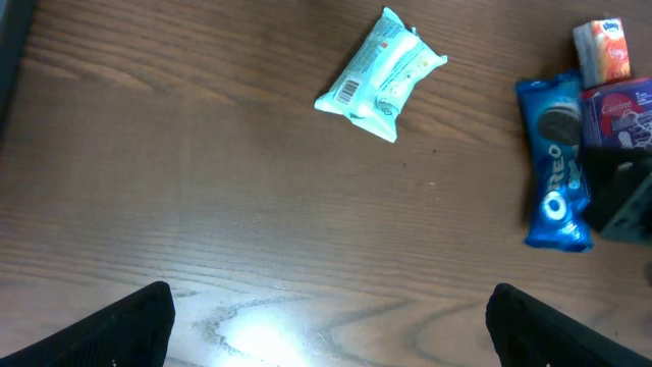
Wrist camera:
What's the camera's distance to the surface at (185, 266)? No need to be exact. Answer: 31 cm
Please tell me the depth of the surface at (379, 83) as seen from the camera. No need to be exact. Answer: 32 cm
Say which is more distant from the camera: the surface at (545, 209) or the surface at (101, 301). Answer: the surface at (545, 209)
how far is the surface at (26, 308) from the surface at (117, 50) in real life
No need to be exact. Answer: 24 cm
